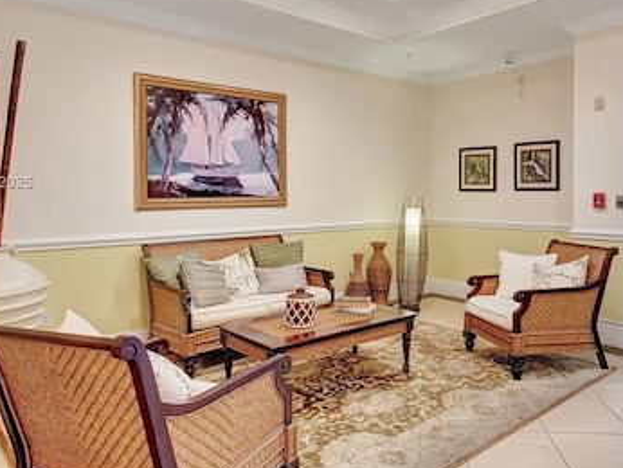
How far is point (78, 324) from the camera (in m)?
2.032
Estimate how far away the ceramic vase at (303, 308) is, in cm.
337.9
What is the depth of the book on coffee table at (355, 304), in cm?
385.0
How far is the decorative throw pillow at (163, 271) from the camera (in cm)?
402.3
